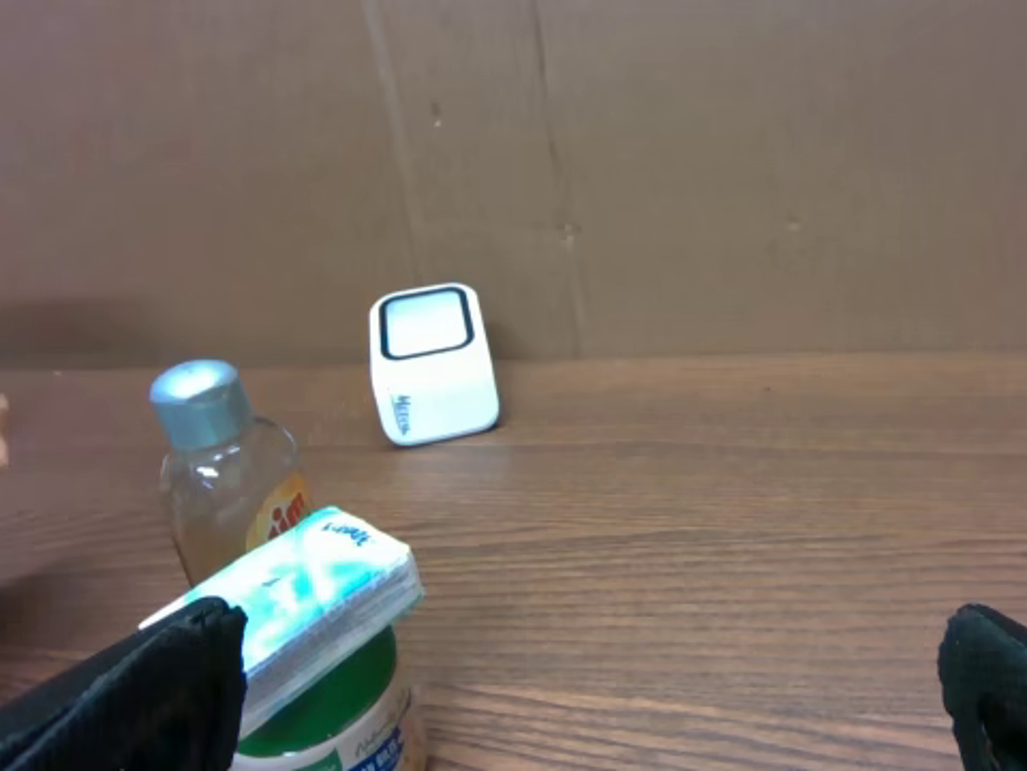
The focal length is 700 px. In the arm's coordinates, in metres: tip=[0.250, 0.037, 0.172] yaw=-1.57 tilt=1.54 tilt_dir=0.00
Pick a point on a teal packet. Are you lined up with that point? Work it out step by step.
Teal packet: pixel (324, 585)
Where the gripper would land if lowered straight down: below the image
Error right in the image ≈ -0.102 m
Error up in the image ≈ 0.104 m
Image right, in the arm's axes = (cos(yaw), sin(yaw)) = (cos(-1.57), sin(-1.57)) = (0.001, -1.000)
Image up, in the arm's axes = (-sin(yaw), cos(yaw)) = (1.000, 0.001)
Move = error right * image right + error up * image up = -0.102 * (0.001, -1.000) + 0.104 * (1.000, 0.001) = (0.104, 0.102) m
Target = tip + move = (0.250, 0.037) + (0.104, 0.102) = (0.354, 0.139) m
Distance to move = sqrt(0.104^2 + 0.102^2) = 0.146 m
Lined up (within 0.02 m)? 0.146 >= 0.02, so no
